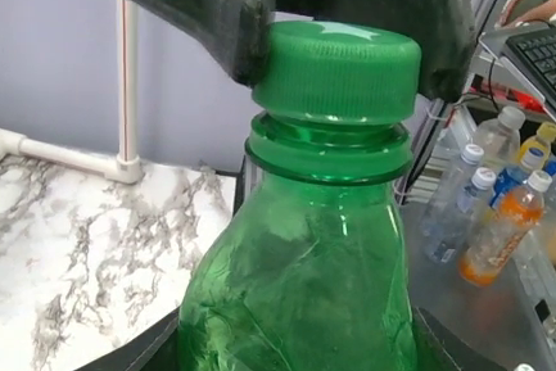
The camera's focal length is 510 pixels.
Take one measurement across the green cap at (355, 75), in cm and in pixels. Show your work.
Physical size ≈ 2.7 cm
Endpoints: (269, 65), (417, 83)
Apparent size = √((417 - 269)² + (83 - 65)²) = 149 px
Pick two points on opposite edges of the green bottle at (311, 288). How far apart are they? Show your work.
Physical size ≈ 5.0 cm
Endpoints: (187, 289), (406, 288)
Apparent size = √((406 - 187)² + (289 - 288)²) = 219 px
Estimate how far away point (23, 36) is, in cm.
73.6
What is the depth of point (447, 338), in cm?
11.6
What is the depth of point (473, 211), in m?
0.822
